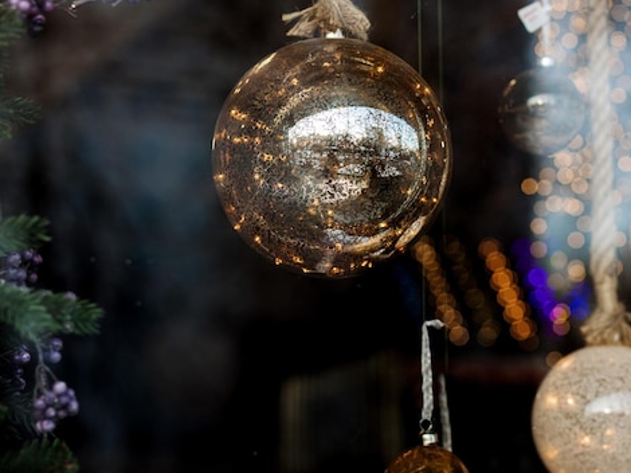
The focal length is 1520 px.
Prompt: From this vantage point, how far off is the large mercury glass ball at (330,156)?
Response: 3.1ft.

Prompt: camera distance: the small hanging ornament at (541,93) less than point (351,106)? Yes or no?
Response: No.

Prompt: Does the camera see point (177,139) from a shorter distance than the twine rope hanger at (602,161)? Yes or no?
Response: No.

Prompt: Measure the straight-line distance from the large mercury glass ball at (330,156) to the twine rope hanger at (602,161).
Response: 1.4ft.

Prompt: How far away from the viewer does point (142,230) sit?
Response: 5.0ft.

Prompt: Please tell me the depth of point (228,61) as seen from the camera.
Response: 5.3ft.

